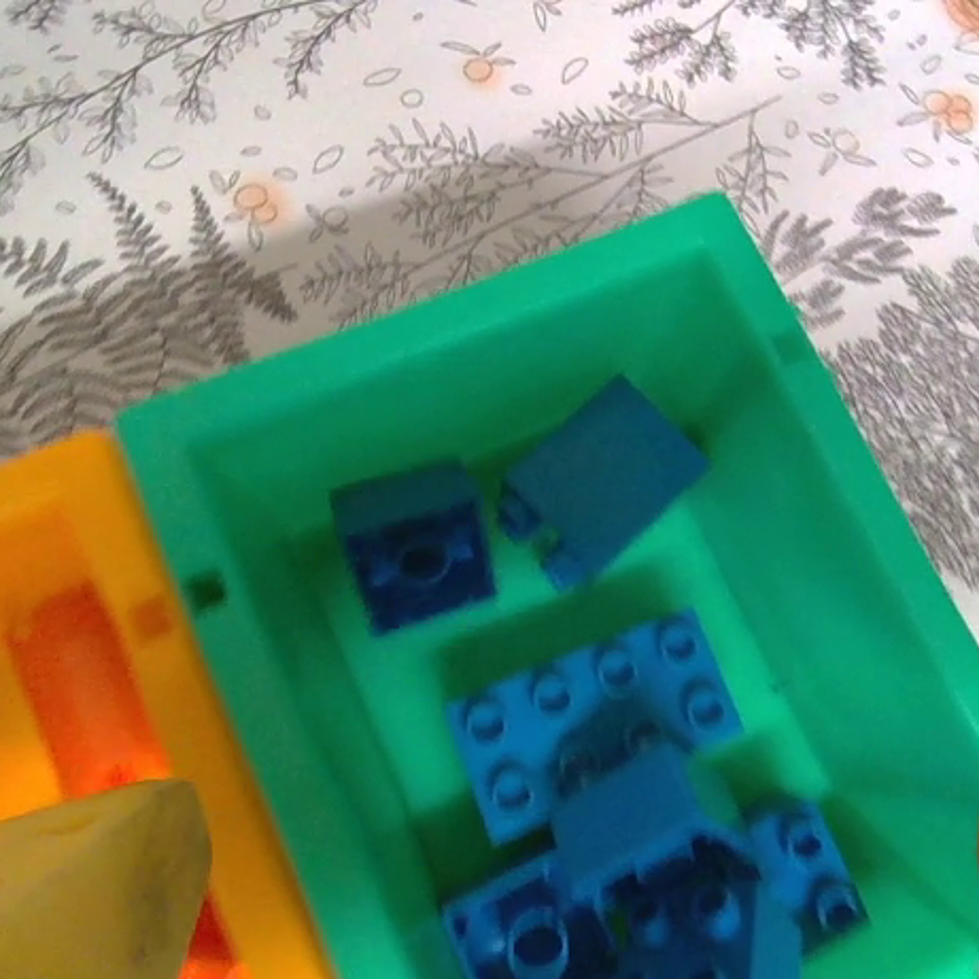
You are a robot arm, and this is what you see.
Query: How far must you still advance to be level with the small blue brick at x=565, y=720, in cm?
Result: Looks like 8.0 centimeters.
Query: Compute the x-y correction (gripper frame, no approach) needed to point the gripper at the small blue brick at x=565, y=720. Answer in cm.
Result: Move the gripper 0.4 centimeters left and 5.4 centimeters down.
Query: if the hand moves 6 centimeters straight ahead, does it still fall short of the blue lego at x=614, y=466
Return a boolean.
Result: true
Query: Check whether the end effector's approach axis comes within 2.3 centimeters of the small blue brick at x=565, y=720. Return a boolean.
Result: false
